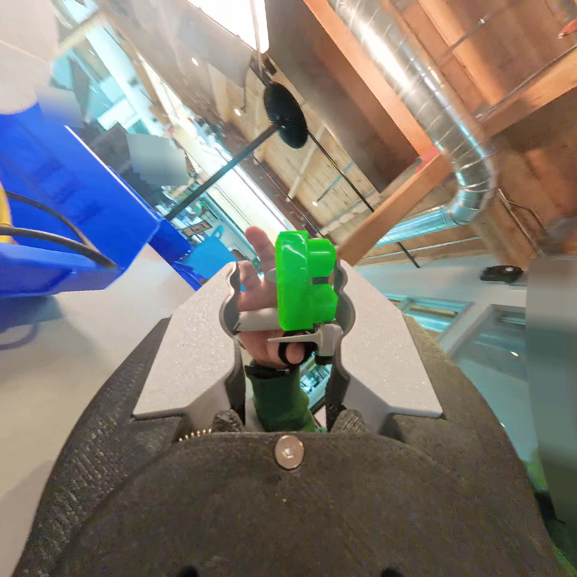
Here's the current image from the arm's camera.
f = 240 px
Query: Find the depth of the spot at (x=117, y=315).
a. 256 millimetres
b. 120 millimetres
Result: a. 256 millimetres
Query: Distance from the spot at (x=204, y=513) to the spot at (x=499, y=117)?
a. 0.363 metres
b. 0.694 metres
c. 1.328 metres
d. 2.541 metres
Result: d. 2.541 metres
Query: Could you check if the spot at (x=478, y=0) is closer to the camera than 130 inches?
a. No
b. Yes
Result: b. Yes
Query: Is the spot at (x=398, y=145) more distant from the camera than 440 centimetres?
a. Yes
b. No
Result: b. No
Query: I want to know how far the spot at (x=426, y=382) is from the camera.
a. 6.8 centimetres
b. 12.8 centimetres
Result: a. 6.8 centimetres
